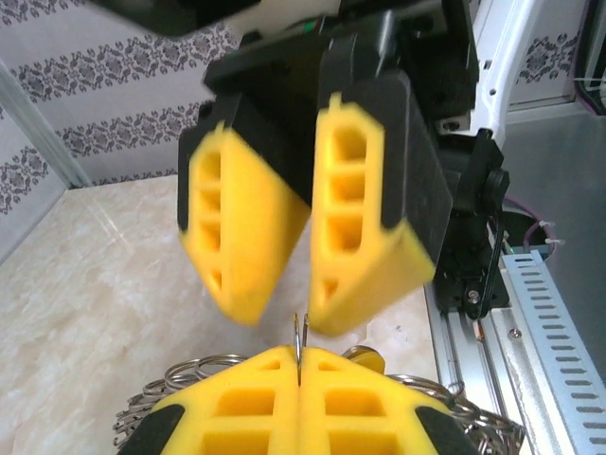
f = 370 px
**Question:** In this picture, how far from the camera is the spot at (285, 292)? Use a full sentence.
**Answer:** The range from the camera to the spot at (285, 292) is 46.0 centimeters.

**Question:** Give the depth of the spot at (169, 245) relative to the camera. Use a full sentence.
**Answer:** The spot at (169, 245) appears at a camera distance of 58.5 centimeters.

**Question:** The spot at (330, 334) closer than the spot at (218, 321)? Write 1 for yes and 0 for no.
**Answer:** 1

**Question:** Need depth of the spot at (464, 21) from the camera. Use a full sentence.
**Answer:** The camera sees the spot at (464, 21) at a depth of 10.4 centimeters.

**Question:** At what distance from the camera does the spot at (552, 78) appear? Use a full sentence.
**Answer:** The camera's distance to the spot at (552, 78) comes out to 59.4 centimeters.

**Question:** camera to the spot at (425, 87) distance pls
Use a full sentence.
**Answer:** From the viewpoint of this photo, the spot at (425, 87) is 12.1 centimeters away.

